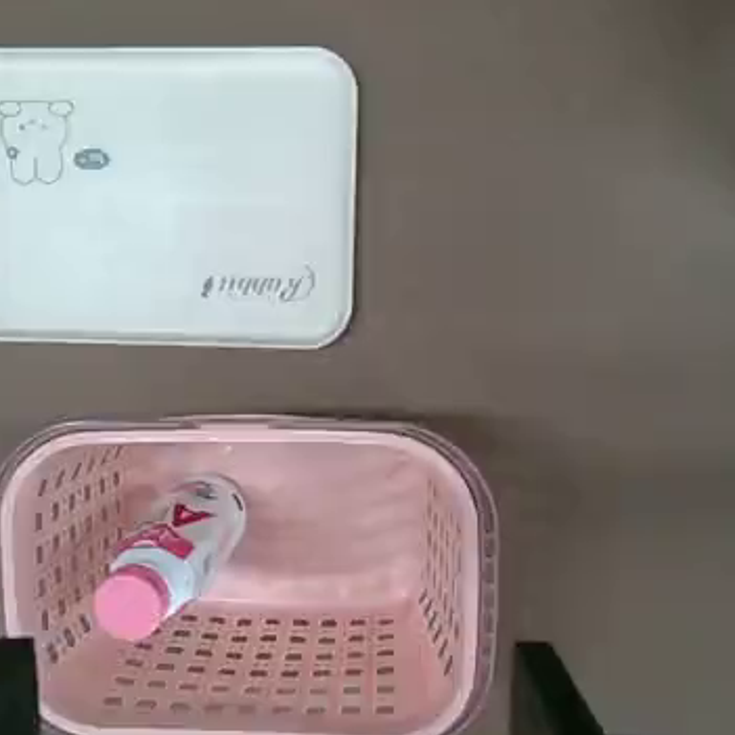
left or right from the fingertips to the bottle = left
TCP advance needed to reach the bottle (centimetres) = 31
